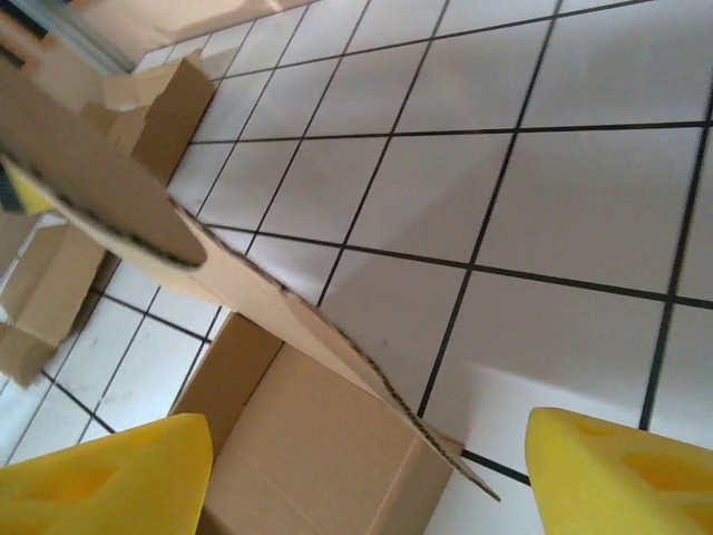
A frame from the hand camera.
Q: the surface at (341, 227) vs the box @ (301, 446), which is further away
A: The surface at (341, 227), it's more distant.
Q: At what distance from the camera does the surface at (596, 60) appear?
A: The camera is 28 centimeters from the surface at (596, 60).
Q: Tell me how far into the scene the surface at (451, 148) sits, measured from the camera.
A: About 31 centimeters.
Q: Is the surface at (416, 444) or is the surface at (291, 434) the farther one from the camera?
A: That would be the surface at (291, 434).
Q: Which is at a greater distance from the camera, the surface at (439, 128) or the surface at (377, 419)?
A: The surface at (439, 128), I'd say.
